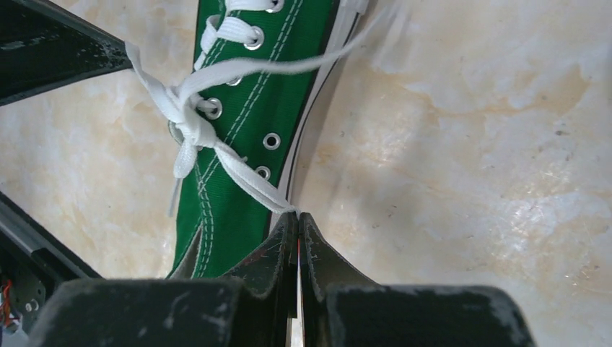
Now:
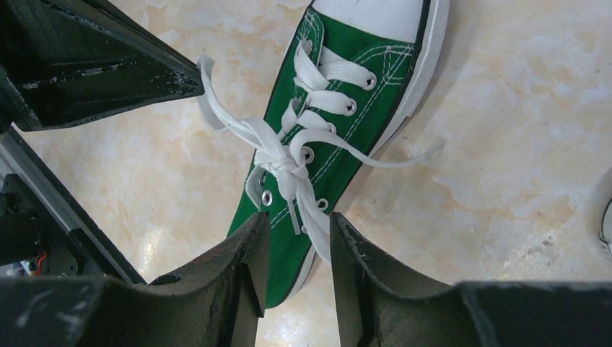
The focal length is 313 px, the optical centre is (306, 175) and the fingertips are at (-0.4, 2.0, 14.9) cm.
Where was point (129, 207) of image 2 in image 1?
[85, 211]
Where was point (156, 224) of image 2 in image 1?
[116, 223]
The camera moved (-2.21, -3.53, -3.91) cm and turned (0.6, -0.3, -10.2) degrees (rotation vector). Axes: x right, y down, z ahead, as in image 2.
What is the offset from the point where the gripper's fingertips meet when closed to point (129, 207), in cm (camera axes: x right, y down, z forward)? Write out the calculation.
In image 1: (85, 211)
Lens distortion: small
With the camera's turn undone = (85, 211) rotated by (-0.6, 0.3, 10.2) degrees = (84, 175)
Disparity in x = 84 - 129 = -45 px
Pixels from centre = 84 - 306 = -222 px
Depth = (focal length * move right - pixels from centre * move ahead) / disparity = (313 * (-2.21) - (-222) * (-3.91)) / (-45) = (-691.73 - 868.02) / (-45) = -1559.75 / (-45) = 34.7 cm
Right of the camera ~ -19.8 cm
Down from the camera ~ 3.6 cm
From the fingertips = (right, down, depth) - fingertips = (-19.8, 3.6, 34.7) - (-0.4, 2.0, 14.9) = (-19.4, 1.6, 19.8) cm
If I closed now, would that point be between the fingertips? no
